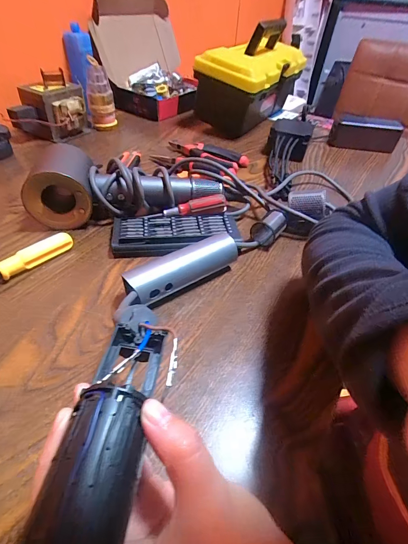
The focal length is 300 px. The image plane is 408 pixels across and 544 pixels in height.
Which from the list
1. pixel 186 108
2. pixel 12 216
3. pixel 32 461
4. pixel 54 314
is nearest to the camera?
pixel 32 461

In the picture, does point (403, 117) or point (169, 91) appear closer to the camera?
point (169, 91)

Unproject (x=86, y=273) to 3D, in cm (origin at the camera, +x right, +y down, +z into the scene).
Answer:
(-13.0, 0.2, 33.5)

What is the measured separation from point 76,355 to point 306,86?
1490mm

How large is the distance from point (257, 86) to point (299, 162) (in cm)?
15.5

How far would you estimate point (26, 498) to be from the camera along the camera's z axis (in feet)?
0.61

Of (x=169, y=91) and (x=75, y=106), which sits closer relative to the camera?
(x=75, y=106)

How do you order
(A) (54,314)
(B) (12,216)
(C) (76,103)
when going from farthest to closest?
(C) (76,103) → (B) (12,216) → (A) (54,314)

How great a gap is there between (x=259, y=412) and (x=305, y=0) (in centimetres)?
139.0

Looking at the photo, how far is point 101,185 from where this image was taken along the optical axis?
0.39 meters

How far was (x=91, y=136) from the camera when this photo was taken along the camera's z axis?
617 mm

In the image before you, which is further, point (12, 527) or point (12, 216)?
point (12, 216)

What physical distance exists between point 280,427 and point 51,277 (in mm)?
270

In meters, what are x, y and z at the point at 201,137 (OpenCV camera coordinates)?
(-0.005, -0.278, 0.634)

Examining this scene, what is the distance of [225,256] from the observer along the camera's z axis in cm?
33.7

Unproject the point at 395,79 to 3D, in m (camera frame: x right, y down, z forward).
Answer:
(0.631, -0.634, 1.016)

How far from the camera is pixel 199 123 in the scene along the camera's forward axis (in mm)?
699

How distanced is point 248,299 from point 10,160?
0.48 m

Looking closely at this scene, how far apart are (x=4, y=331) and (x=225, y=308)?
0.21 metres

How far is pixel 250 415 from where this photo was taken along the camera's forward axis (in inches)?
9.17

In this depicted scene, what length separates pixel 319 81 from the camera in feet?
4.47

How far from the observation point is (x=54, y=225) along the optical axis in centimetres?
38.3

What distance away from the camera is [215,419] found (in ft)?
0.75
